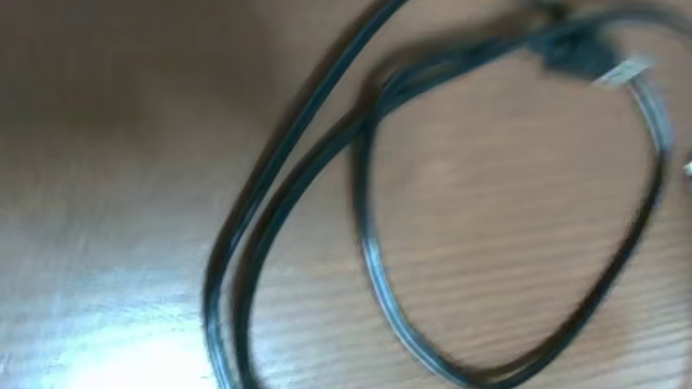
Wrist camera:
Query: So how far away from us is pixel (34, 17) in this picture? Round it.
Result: about 14 centimeters
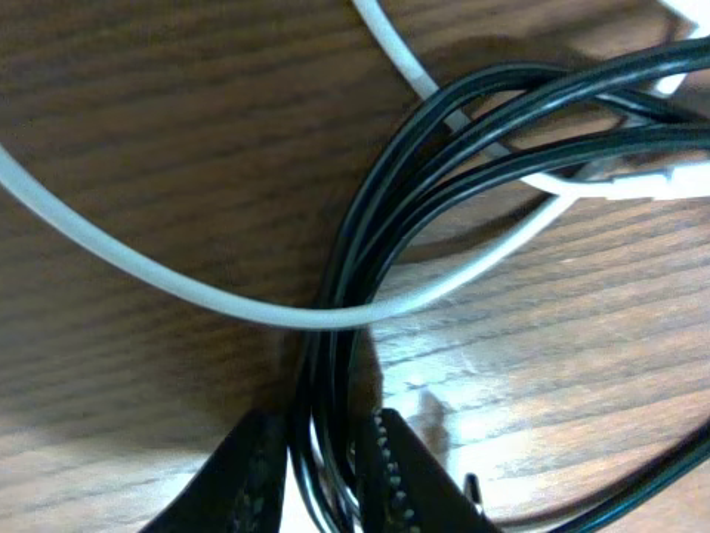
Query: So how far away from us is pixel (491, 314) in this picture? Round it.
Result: about 10 centimeters
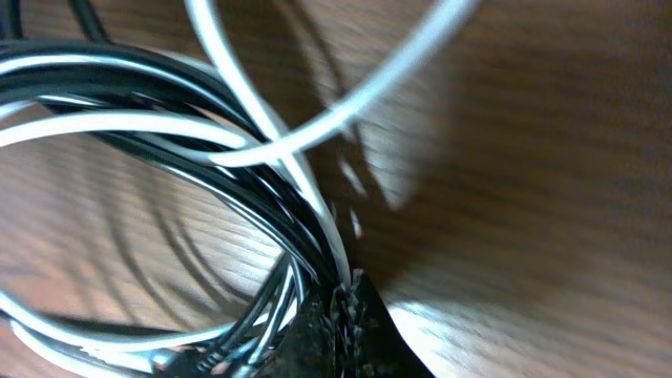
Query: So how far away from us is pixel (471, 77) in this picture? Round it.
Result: about 7 centimeters
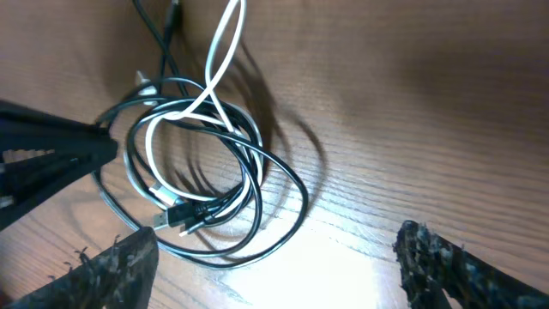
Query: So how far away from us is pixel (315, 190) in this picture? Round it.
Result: about 19 centimeters
